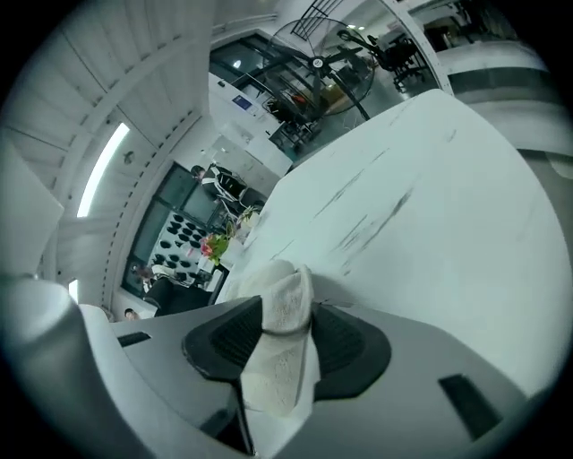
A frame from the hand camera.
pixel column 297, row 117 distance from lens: 308 cm
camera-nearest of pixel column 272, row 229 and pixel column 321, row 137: pixel column 272, row 229
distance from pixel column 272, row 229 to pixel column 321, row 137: 272 cm
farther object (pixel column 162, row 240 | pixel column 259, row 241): pixel column 162, row 240
